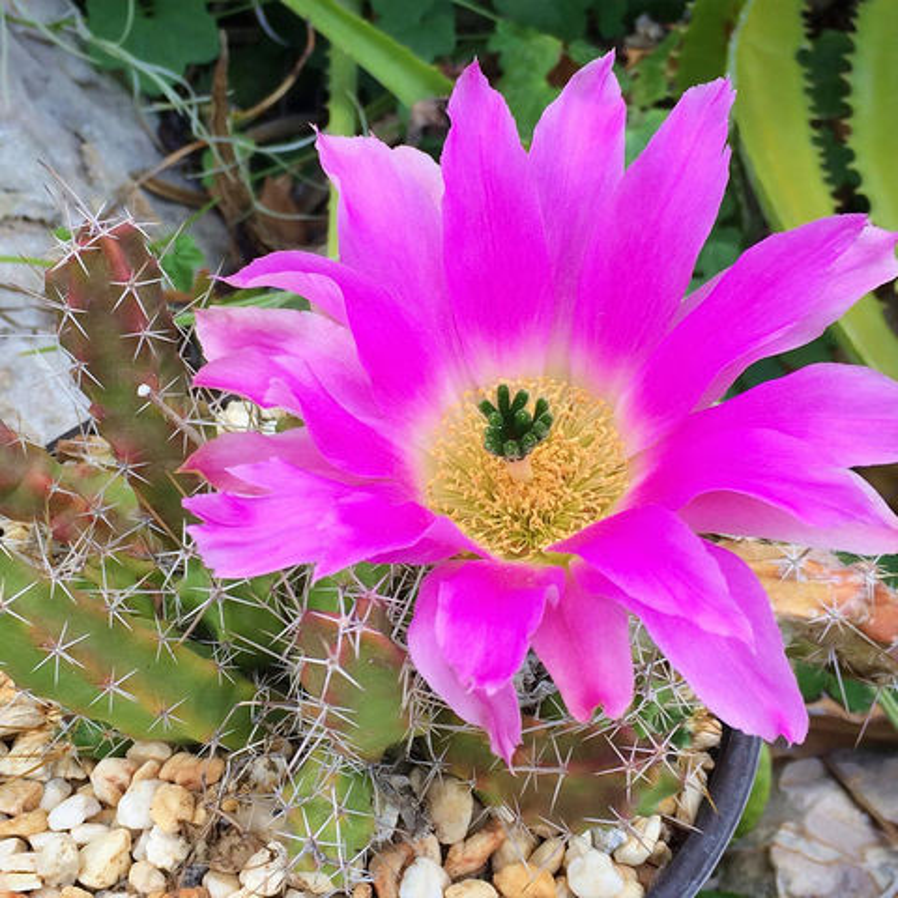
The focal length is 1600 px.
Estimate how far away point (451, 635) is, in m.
0.199
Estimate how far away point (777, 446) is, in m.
0.206
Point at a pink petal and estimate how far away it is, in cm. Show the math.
Location: (492, 236)
Edges: (474, 64), (511, 375)
Span in pixels = √((511 − 474)² + (375 − 64)²) = 313 px
Physical span ≈ 4.6 cm
Depth = focal length × physical span ÷ span in pixels = 1600 × 4.6 ÷ 313 = 23.5 cm
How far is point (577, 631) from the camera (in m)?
0.213
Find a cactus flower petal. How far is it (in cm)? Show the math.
Location: (732, 661)
Edges: (580, 571), (797, 741)
Span in pixels = √((797 − 580)² + (741 − 571)²) = 276 px
Physical span ≈ 3.5 cm
Depth = focal length × physical span ÷ span in pixels = 1600 × 3.5 ÷ 276 = 20.3 cm
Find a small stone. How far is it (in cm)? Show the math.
Location: (449, 809)
Edges: (448, 777), (451, 844)
Span in pixels = √((451 − 448)² + (844 − 777)²) = 67 px
Physical span ≈ 1.1 cm
Depth = focal length × physical span ÷ span in pixels = 1600 × 1.1 ÷ 67 = 26.3 cm
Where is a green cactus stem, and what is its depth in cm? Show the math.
Location: (130, 362)
Edges: (88, 227), (174, 541)
Span in pixels = √((174 − 88)² + (541 − 227)²) = 326 px
Physical span ≈ 5.0 cm
Depth = focal length × physical span ÷ span in pixels = 1600 × 5.0 ÷ 326 = 24.5 cm
